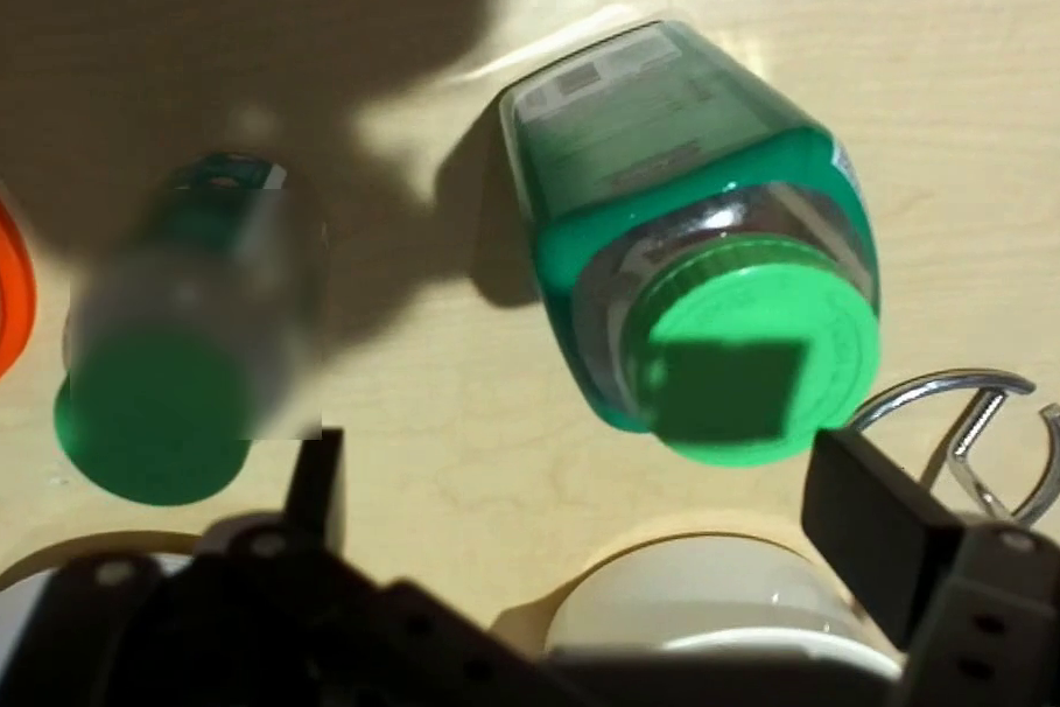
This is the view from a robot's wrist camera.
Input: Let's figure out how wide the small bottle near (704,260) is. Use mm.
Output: 85
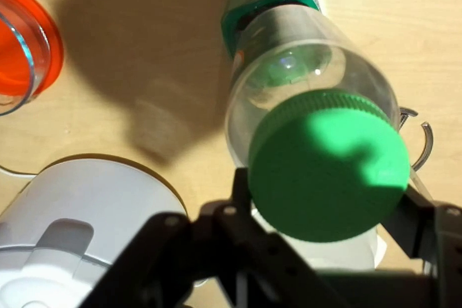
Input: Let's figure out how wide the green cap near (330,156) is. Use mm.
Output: 56
